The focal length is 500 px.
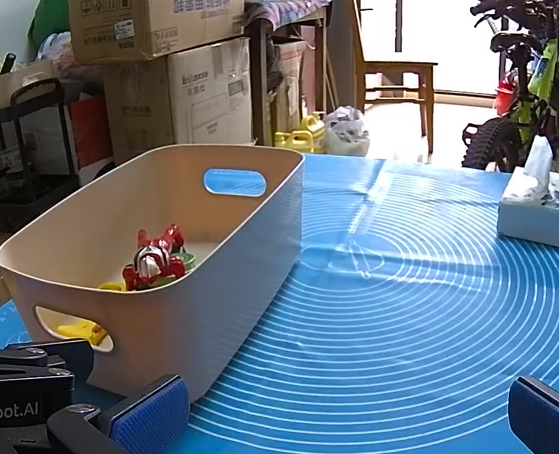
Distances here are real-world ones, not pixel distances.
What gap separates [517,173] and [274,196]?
1.279 feet

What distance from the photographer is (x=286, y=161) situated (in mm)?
545

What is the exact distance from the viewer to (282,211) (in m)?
0.462

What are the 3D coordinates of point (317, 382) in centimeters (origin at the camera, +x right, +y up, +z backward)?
(2.9, -12.3, -38.4)

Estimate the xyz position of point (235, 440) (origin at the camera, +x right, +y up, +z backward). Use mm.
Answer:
(-35, -151, -336)

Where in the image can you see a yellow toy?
(78, 329)

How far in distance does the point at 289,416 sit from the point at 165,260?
0.158m

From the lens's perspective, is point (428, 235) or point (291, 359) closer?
point (291, 359)

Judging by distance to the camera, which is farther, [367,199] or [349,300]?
[367,199]

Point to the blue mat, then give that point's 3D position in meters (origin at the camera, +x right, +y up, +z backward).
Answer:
[427,303], at (0.143, -0.074, -0.467)

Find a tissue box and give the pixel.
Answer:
(533, 209)

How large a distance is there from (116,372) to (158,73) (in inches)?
39.64

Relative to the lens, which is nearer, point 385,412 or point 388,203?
point 385,412

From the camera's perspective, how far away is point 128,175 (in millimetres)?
549

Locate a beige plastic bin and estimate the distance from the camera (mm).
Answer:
(252,258), 412 mm

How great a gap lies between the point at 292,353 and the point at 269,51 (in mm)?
1455

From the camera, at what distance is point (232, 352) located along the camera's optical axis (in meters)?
0.403

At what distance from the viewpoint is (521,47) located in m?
1.024

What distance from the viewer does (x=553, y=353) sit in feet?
1.240

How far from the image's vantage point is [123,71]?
125.3 centimetres

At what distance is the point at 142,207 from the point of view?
576 mm
